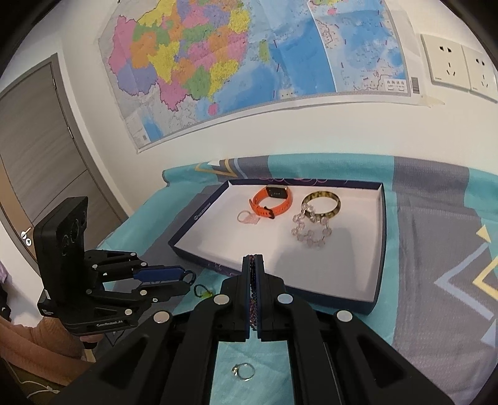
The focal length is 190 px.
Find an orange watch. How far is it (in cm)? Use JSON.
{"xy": [272, 192], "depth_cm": 32.9}
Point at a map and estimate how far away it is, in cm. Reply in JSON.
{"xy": [185, 65], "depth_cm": 33.2}
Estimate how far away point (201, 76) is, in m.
0.340
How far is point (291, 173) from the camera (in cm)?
37.5
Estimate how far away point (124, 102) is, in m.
0.528
